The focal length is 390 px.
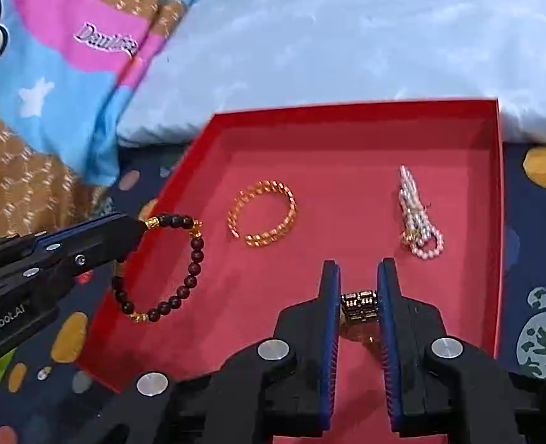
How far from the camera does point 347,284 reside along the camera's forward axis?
24.6 cm

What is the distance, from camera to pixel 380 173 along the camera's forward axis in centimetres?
28.7

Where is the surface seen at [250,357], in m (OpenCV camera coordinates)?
(-0.006, 0.030, 0.083)

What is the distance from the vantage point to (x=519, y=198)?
226 mm

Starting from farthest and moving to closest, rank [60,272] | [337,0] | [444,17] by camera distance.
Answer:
[337,0], [444,17], [60,272]

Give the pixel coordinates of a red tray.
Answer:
[491, 208]

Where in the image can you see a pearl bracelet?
[418,216]

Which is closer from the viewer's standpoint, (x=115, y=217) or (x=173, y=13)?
(x=115, y=217)

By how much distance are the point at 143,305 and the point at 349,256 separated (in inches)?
6.25

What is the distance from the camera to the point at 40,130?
43.5cm

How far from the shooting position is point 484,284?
20.5 cm

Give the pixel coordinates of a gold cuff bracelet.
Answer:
(262, 222)

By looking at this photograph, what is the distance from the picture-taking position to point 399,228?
10.00 inches

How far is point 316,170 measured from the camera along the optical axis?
315 mm

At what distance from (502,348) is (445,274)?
59 millimetres

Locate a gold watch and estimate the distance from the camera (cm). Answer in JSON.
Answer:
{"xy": [358, 309], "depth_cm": 12.6}

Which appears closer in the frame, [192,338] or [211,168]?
[192,338]

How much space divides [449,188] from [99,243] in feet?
0.732

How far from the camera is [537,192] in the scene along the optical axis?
0.223 meters

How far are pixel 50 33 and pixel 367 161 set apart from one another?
19.79 inches

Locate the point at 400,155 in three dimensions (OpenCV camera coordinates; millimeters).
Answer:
(97, -50, 286)
